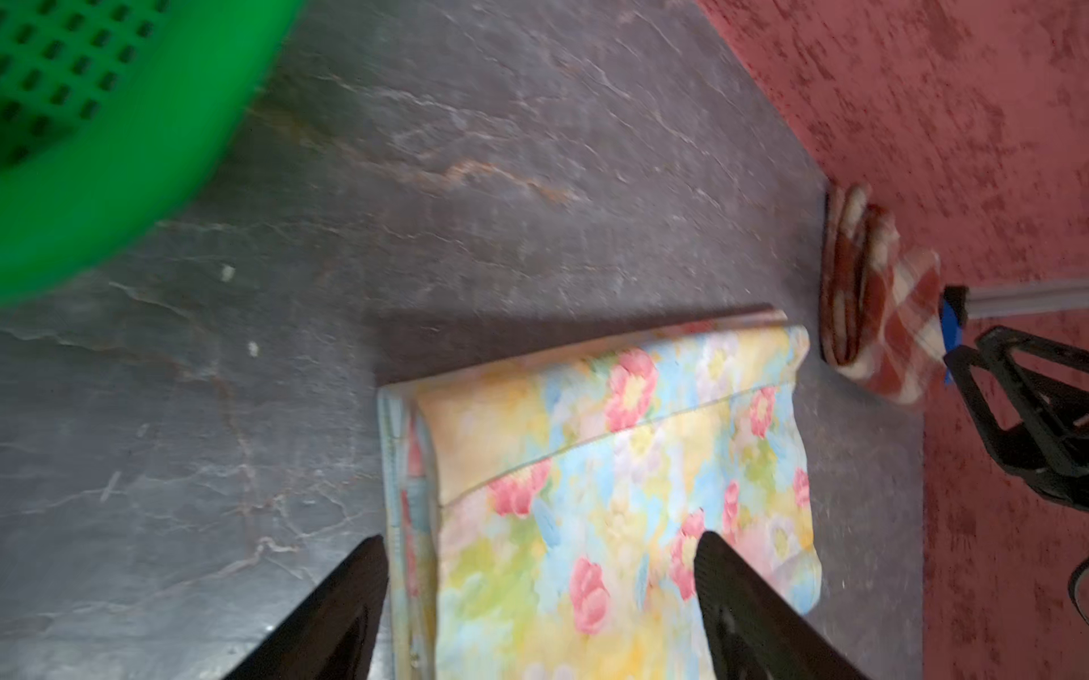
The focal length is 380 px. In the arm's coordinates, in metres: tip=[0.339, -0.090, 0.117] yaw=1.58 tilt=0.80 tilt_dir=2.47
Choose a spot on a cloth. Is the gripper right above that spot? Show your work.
Cloth: pixel (565, 463)
Where the gripper would land: (449, 500)
Gap right in the image ≈ 0.070 m
Gap up in the image ≈ 0.003 m
Image right, in the arm's axes = (cos(yaw), sin(yaw)) = (cos(1.58), sin(1.58)) = (-0.009, 1.000)
Image up, in the arm's axes = (-sin(yaw), cos(yaw)) = (-1.000, -0.009)
Move = gap right · image right + gap up · image up = 0.070 · (-0.009, 1.000) + 0.003 · (-1.000, -0.009) = (-0.004, 0.070) m
New position = tip + move = (0.339, -0.090) + (-0.004, 0.070) = (0.335, -0.020) m
Distance to move = √((-0.004)² + 0.070²) = 0.070 m
Lined up (within 0.02 m)? 0.070 ≥ 0.02, so no
